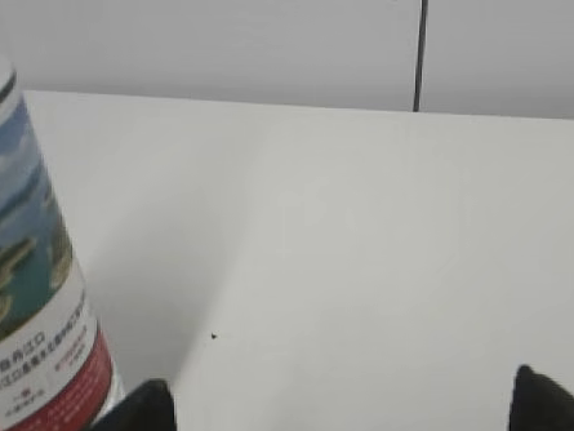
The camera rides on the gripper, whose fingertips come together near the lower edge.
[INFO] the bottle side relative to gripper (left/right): left
